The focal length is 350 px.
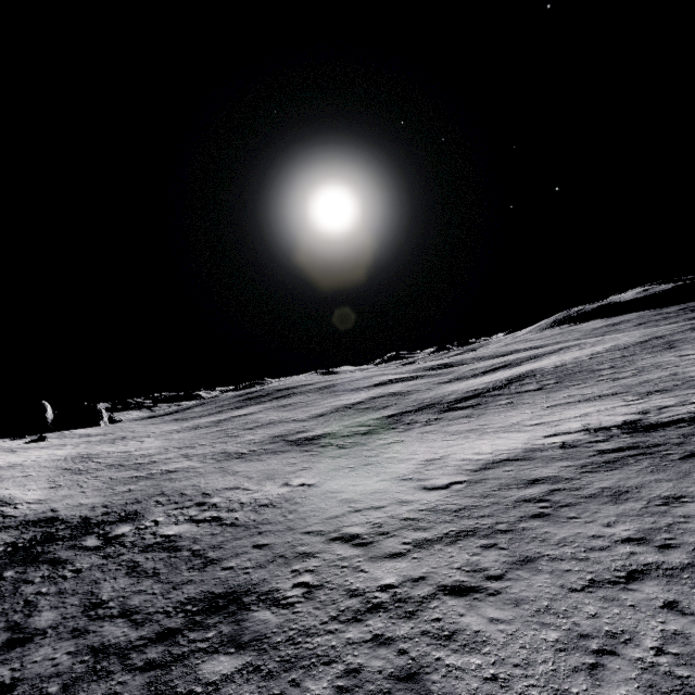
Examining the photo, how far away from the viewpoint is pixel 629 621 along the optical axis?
6527 millimetres

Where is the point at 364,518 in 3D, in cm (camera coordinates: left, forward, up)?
(-66, 1357, -668)

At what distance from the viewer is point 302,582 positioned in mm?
10320

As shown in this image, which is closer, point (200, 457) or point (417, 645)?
point (417, 645)

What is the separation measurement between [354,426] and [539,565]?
25.8 metres

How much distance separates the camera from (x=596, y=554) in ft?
28.0

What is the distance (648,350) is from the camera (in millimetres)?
32062

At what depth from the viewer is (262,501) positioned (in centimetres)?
1806

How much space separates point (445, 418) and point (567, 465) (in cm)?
1449

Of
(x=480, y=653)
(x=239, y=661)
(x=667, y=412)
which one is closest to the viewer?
(x=480, y=653)

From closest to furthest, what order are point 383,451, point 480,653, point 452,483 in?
point 480,653 → point 452,483 → point 383,451

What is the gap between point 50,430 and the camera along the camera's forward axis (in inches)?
2867

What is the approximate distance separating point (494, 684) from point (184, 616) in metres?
8.58

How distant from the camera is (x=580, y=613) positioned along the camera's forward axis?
275 inches

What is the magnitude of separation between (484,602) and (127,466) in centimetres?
3378

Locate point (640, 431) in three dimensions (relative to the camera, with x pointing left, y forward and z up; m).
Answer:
(-13.51, 16.05, -3.89)

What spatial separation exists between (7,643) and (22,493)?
2100cm

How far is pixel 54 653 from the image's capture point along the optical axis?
973 cm

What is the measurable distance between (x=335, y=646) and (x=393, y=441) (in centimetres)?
1803

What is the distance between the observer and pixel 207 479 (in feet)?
78.3

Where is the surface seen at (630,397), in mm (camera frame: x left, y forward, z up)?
(-17235, 21172, -3077)

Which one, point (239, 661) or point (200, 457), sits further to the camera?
point (200, 457)

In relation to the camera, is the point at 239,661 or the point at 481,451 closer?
the point at 239,661
